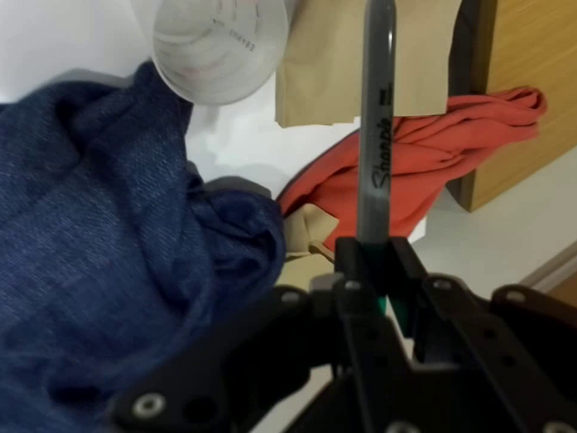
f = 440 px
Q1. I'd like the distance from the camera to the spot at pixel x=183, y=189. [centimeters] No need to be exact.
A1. about 42 centimeters

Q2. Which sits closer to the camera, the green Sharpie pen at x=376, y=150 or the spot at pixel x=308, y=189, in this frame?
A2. the green Sharpie pen at x=376, y=150

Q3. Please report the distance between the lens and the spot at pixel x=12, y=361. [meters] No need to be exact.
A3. about 0.42 meters

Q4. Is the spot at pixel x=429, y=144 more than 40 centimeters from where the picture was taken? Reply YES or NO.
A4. YES

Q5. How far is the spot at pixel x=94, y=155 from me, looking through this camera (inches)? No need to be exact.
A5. about 15 inches

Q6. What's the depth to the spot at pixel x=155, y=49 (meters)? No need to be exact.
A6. about 0.29 meters

